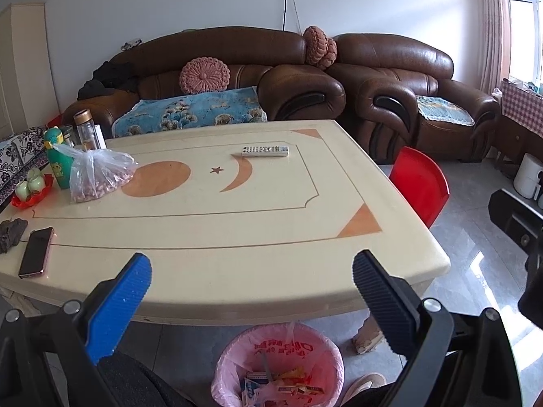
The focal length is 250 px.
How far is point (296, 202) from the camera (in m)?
0.556
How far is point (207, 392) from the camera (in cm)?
54.8
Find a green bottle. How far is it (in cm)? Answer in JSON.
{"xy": [59, 161], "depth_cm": 60.4}
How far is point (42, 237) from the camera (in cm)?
44.2
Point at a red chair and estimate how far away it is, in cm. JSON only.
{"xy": [421, 185], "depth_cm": 64.8}
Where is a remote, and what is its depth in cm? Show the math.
Location: (265, 150)
Edges: (241, 151), (289, 150)
Size in pixels = sqrt((289 - 241)**2 + (151 - 150)**2) = 48 px
True size ~ 14.2 cm
Depth = focal length * true size / size in pixels = 250 * 14.2 / 48 = 74.0 cm
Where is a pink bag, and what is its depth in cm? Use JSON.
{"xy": [278, 374], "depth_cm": 55.3}
